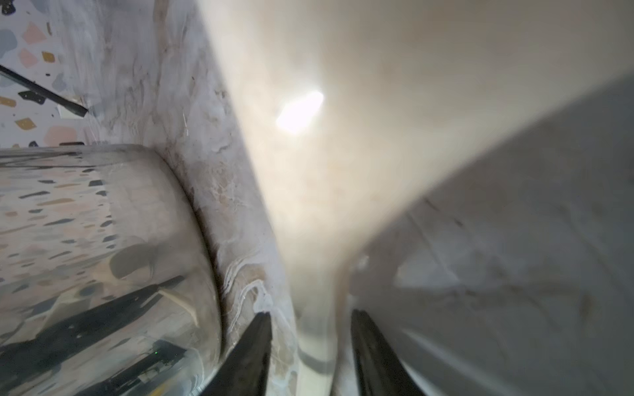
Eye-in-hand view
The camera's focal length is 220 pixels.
<question>Calculate the end-effector-frame translation, excluding approach, that aligns the gripper with the spoon @ <316, 346>.
(1) 0.00 meters right; 0.03 meters up (2) 0.00 meters right; 0.03 meters down</question>
<answer>(2) 0.00 meters right; 0.03 meters down</answer>
<question>Looking down the gripper's axis, how far ahead of the tips is the spoon @ <316, 346>? Roughly is fine.</question>
<answer>0.01 meters.</answer>
